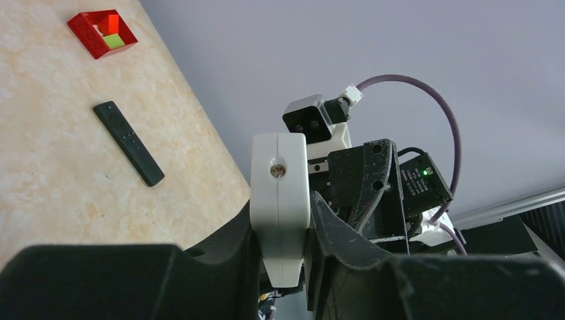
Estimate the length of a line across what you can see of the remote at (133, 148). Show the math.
Actual size ≈ 14.9 cm
Edge pixels: (102, 104), (158, 182)
Apparent size = sqrt((158 - 102)^2 + (182 - 104)^2) = 96 px
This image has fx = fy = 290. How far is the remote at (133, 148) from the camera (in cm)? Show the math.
Distance from the camera = focal length * actual size / apparent size = 290 * 14.9 / 96 = 45.0 cm
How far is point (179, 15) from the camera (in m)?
0.726
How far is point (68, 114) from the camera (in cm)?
39.7
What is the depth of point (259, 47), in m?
0.730
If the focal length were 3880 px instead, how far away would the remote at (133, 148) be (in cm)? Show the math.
Distance from the camera = focal length * actual size / apparent size = 3880 * 14.9 / 96 = 602.2 cm
